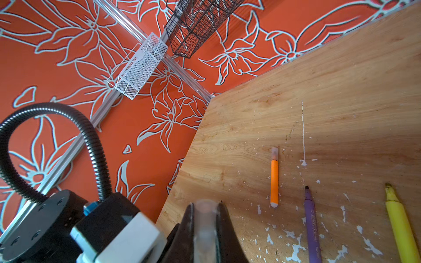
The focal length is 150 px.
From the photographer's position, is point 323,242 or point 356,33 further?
point 356,33

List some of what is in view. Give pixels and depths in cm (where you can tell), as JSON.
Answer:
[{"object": "orange marker pen", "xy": [274, 180], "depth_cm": 33.5}, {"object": "wooden bench", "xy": [341, 91], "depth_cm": 33.6}, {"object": "purple marker pen", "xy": [312, 222], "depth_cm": 24.8}, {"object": "small clear plastic pen cap", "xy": [205, 229]}]

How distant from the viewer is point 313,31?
0.460m

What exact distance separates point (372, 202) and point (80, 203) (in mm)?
384

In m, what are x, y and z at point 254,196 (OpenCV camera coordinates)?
(0.122, 0.160, 0.366)

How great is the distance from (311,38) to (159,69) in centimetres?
67.5

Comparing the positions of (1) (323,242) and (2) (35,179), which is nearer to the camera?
(1) (323,242)

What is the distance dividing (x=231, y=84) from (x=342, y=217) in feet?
2.163

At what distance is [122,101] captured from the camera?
680mm

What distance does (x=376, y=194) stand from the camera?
0.219 meters

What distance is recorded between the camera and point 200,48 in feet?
2.260

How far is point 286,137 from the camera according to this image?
38.3 centimetres

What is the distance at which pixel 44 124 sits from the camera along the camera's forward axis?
1.730 ft

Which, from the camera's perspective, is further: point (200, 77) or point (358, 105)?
point (200, 77)

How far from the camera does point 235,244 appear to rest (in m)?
0.062

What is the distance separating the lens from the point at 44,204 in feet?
0.486

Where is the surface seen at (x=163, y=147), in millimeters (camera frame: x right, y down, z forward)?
(-217, 97, 763)

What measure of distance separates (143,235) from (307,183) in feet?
1.052
